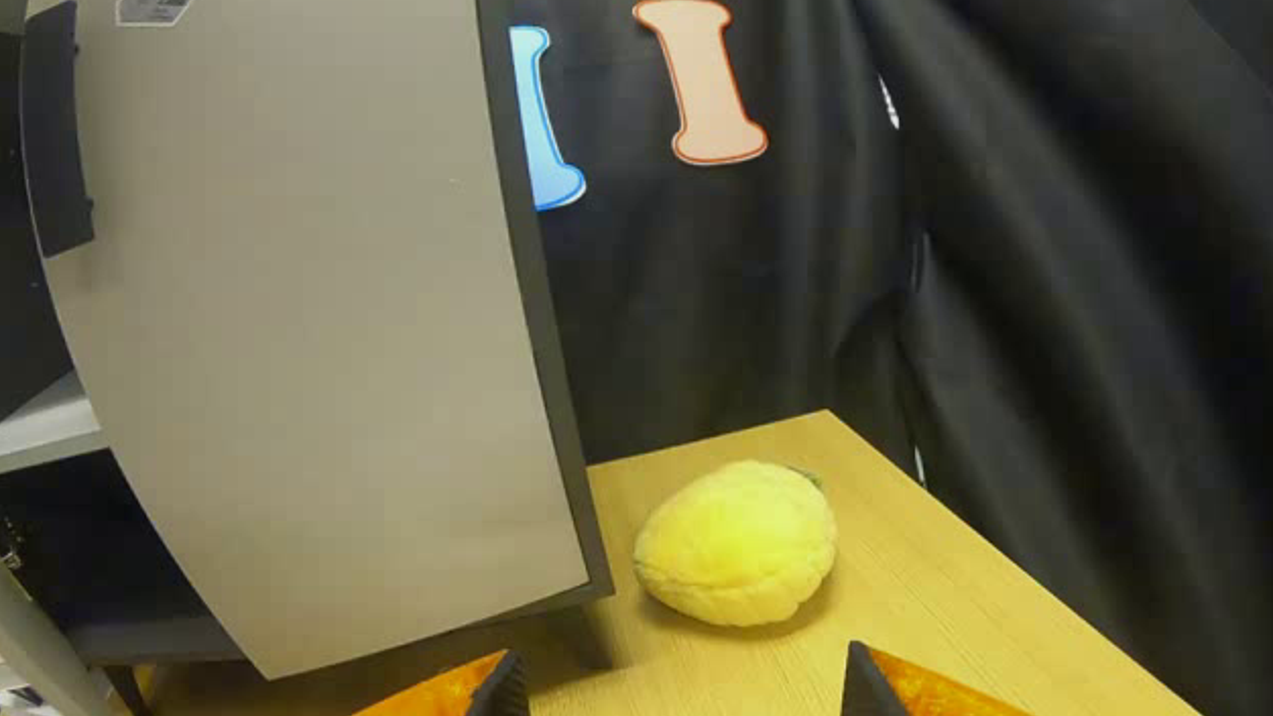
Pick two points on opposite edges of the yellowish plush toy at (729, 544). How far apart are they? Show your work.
Physical size ≈ 16.7 cm
Edge pixels: (637, 544), (834, 544)
Size in the image = 834 - 637 = 197 px
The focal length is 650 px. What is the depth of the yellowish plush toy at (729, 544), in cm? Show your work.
Distance = focal length × physical size / size in the image = 650 × 16.7 / 197 = 55.1 cm
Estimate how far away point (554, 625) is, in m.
0.587
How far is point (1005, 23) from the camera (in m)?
0.634
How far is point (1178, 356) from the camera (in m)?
0.563
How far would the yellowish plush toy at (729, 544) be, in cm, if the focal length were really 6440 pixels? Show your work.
Distance = focal length × physical size / size in the image = 6440 × 16.7 / 197 = 545.9 cm
